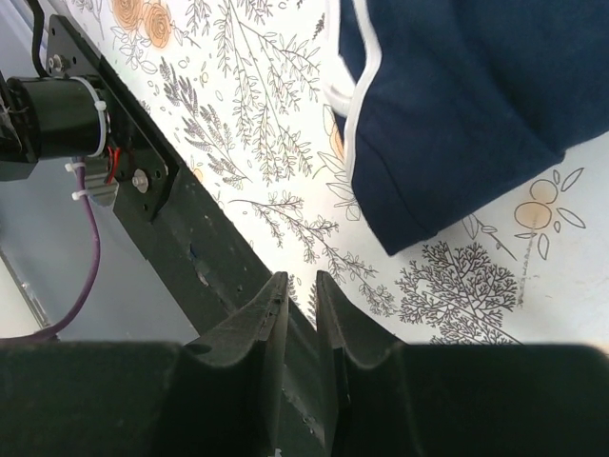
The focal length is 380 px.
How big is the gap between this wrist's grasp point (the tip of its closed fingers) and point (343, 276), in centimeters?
6.7

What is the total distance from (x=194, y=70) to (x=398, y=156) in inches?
6.20

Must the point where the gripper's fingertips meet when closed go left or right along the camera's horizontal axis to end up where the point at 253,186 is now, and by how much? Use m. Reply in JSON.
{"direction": "left", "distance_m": 0.031}

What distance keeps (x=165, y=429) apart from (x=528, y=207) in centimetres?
15.3

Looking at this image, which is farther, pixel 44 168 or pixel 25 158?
pixel 44 168

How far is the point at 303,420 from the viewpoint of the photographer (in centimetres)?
27.0

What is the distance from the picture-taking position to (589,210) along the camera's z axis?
135mm

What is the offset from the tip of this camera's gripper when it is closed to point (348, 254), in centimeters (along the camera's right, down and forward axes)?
(2.6, -0.7, 5.7)

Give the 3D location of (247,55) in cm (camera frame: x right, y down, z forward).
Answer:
(-3.3, -10.1, 21.2)

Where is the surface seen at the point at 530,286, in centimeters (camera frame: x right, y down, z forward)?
(9.4, 2.2, 15.4)

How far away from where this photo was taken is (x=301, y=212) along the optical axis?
21.9cm

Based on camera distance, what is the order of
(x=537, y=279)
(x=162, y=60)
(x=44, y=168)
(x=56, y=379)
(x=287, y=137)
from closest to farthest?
(x=56, y=379) < (x=537, y=279) < (x=287, y=137) < (x=162, y=60) < (x=44, y=168)

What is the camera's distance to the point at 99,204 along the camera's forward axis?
0.381 m

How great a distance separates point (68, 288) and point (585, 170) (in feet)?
1.910

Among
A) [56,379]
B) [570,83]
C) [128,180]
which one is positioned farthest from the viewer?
[128,180]

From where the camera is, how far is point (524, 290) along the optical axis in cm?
15.6

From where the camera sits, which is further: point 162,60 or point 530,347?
point 162,60

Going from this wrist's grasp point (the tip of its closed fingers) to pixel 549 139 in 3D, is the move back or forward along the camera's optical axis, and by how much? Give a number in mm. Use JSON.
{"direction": "back", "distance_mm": 24}

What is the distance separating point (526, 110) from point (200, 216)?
0.223m

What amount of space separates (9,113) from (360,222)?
0.253m

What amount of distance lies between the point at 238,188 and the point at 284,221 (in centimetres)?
4.3

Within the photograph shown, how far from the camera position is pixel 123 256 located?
0.378 m

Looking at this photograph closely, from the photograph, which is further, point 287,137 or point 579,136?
point 287,137

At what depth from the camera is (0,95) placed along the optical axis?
0.260 meters

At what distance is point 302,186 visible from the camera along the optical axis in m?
0.213

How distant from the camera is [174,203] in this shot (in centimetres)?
30.0

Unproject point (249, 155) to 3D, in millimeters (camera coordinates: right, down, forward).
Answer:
(-34, -48, 232)
